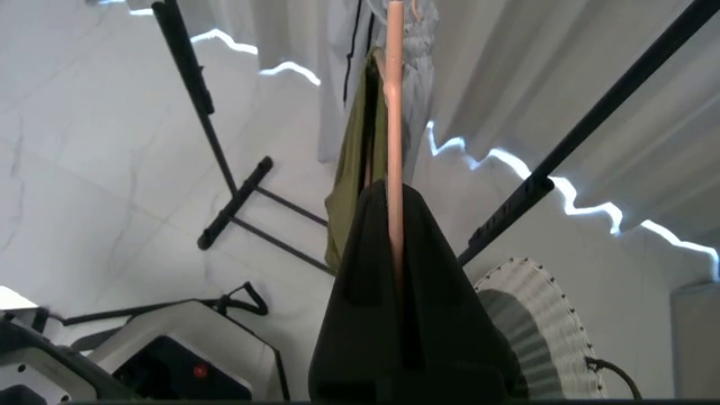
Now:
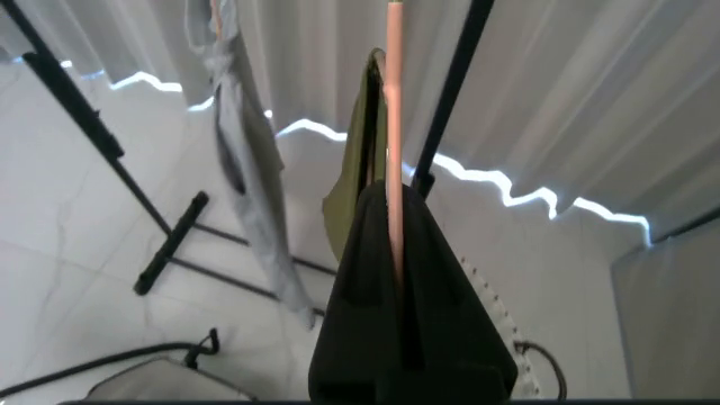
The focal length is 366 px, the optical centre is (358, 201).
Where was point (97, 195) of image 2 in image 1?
[167, 146]
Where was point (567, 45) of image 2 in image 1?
[684, 57]
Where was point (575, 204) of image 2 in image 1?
[642, 224]
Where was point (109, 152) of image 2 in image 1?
[202, 108]
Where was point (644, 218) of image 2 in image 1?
[713, 250]
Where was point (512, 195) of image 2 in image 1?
[576, 204]
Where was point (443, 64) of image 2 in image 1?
[538, 61]
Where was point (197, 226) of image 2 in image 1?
[260, 190]
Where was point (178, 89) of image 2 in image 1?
[253, 51]
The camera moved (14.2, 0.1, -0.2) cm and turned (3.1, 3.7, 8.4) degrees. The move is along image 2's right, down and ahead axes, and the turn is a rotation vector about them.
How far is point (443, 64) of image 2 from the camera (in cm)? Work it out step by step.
Same point in image 1: (538, 61)
Lens distortion: small
With the camera's turn undone = (538, 61) rotated by (-3.1, -3.7, -8.4) degrees = (487, 65)
Shift in x = 487 - 443 = 44 px
Pixels from centre = 487 - 358 = 129 px
Depth = (focal length * move right - pixels from centre * move ahead) / shift = (366 * 14.2 - 129 * (-0.2)) / 44 = (5197.2 - (-25.8)) / 44 = 5223 / 44 = 118.7 cm
